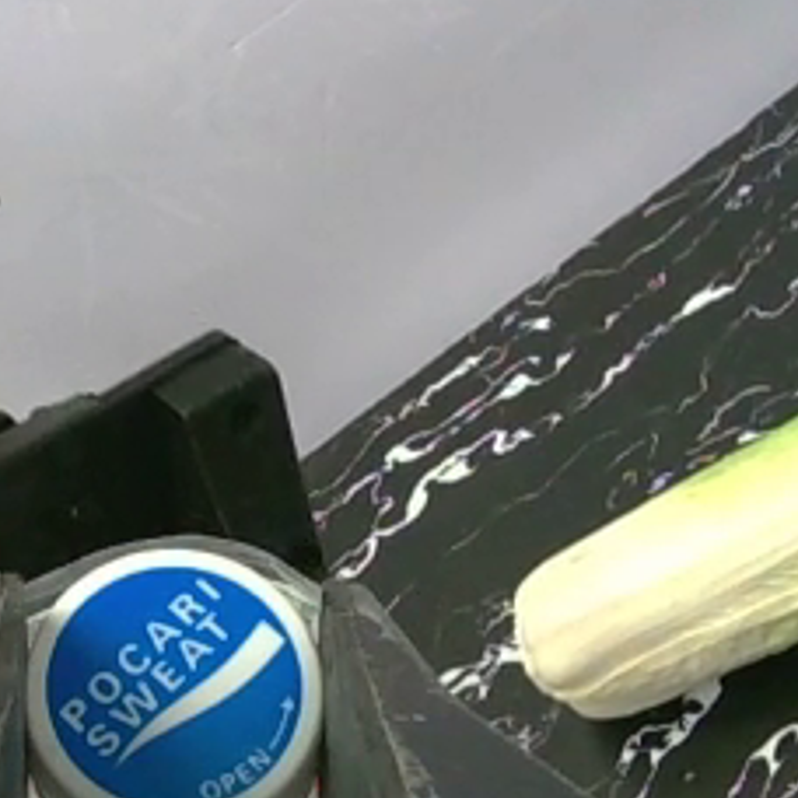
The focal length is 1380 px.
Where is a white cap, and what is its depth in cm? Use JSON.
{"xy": [176, 670], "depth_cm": 12.0}
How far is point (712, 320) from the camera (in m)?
0.700
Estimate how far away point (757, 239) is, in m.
0.721
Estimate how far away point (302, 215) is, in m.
0.819
